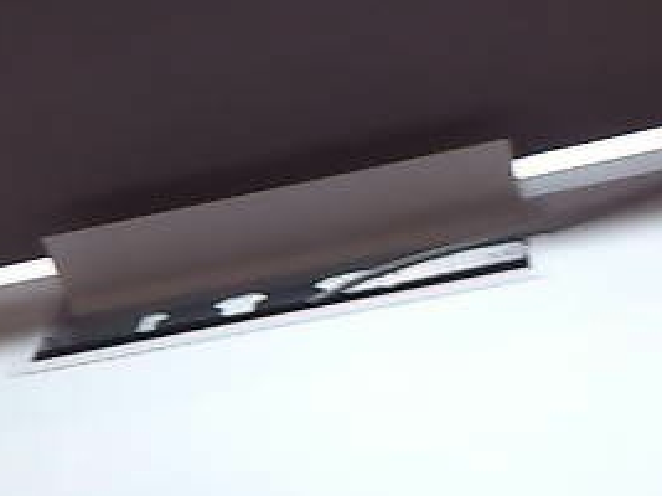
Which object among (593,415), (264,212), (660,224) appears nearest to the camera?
(593,415)

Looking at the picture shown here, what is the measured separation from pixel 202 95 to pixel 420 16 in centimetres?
16.7

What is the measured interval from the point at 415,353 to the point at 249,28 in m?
0.263

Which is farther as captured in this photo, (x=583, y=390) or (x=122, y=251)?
(x=122, y=251)

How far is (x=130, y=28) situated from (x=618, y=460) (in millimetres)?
459

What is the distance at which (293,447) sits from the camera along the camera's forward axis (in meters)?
0.649

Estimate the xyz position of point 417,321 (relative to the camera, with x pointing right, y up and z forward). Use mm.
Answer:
(57, -48, 737)

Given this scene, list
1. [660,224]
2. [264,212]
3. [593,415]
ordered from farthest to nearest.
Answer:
[264,212], [660,224], [593,415]

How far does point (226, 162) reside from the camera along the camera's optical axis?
858mm

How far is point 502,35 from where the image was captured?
31.33 inches

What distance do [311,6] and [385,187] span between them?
139 millimetres

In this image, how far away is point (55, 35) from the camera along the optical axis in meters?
0.817

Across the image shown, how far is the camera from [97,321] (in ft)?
2.845

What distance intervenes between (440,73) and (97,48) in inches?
9.54

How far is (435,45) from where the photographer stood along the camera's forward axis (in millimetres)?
801

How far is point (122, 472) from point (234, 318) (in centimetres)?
17.1

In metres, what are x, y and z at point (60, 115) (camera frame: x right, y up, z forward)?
(-0.198, 0.096, 0.847)

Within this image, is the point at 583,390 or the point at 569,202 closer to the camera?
the point at 583,390

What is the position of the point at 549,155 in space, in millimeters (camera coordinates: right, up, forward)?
(165, 70, 857)

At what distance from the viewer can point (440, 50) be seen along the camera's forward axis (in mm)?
803

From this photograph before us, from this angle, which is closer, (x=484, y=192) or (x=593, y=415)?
(x=593, y=415)

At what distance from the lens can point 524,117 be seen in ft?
2.710

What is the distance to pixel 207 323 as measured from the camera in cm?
81.5
